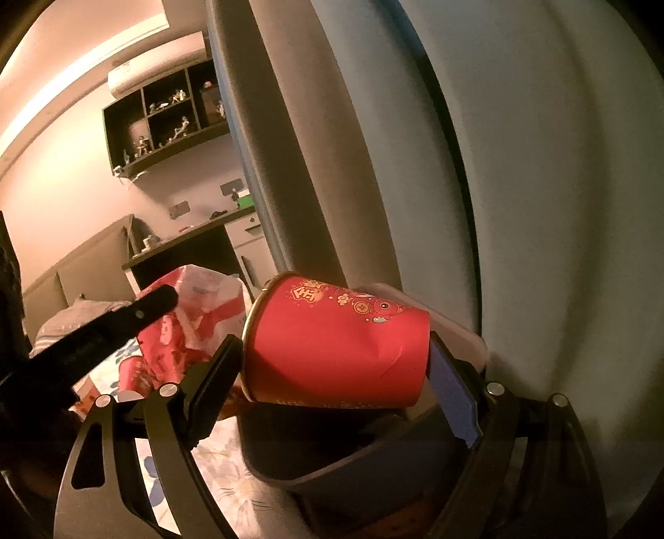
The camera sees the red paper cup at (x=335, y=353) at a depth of 4 in.
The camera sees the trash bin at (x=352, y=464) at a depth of 5 in.
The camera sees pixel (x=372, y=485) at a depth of 6 in.
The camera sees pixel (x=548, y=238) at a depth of 4 in.
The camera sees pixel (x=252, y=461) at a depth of 6 in.
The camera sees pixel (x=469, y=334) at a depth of 8 in.
